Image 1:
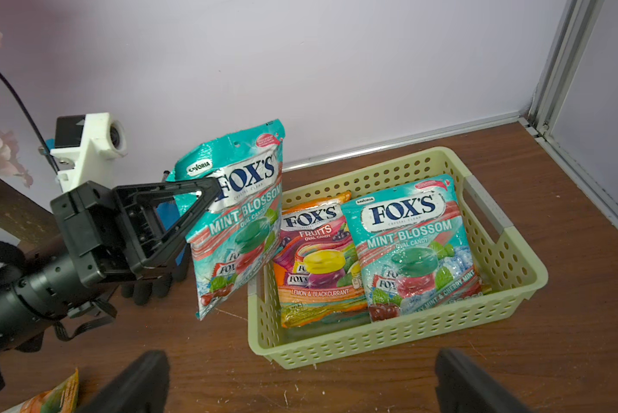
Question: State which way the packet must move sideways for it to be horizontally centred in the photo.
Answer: left

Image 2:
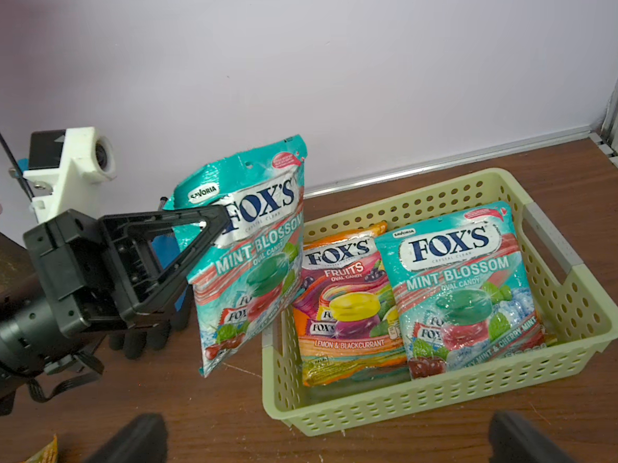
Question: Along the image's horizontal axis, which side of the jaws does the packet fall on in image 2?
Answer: right

